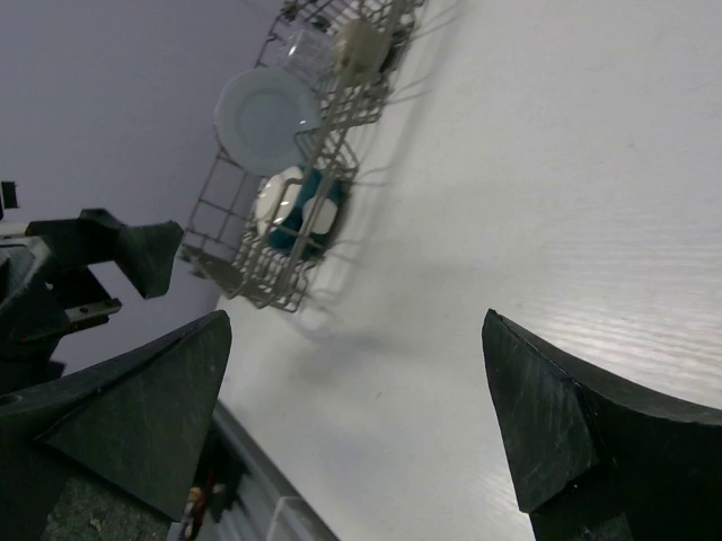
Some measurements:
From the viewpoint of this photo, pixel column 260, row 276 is 0.65 m away.
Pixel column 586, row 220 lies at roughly 0.25 m from the camera.
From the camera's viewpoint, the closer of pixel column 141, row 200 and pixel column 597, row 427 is pixel column 597, row 427.
